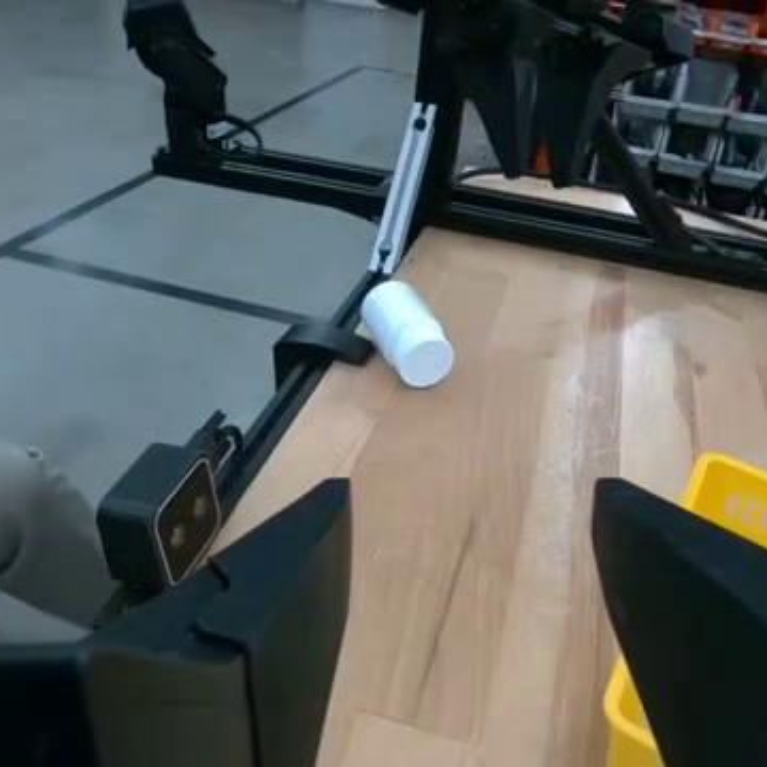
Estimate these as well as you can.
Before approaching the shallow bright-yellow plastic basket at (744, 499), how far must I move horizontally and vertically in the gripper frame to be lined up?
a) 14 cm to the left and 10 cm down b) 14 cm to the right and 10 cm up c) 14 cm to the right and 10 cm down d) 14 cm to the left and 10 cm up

c

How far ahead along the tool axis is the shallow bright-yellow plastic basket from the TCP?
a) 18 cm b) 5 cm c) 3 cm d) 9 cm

a

